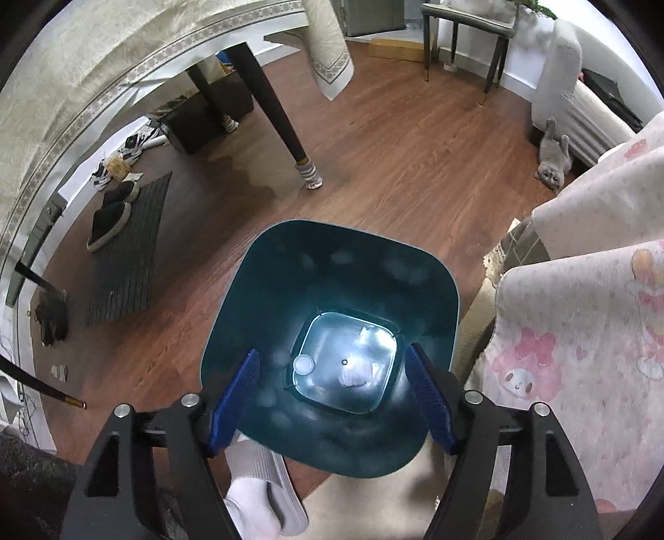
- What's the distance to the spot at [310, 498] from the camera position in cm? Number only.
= 36.7
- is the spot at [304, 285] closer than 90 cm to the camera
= Yes.
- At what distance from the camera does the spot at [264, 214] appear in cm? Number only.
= 64.0
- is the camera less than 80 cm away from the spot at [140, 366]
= Yes.
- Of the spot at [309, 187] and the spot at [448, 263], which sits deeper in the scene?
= spot at [309, 187]
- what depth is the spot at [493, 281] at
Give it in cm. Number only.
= 25.7
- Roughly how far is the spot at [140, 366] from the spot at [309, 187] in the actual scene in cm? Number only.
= 67.3
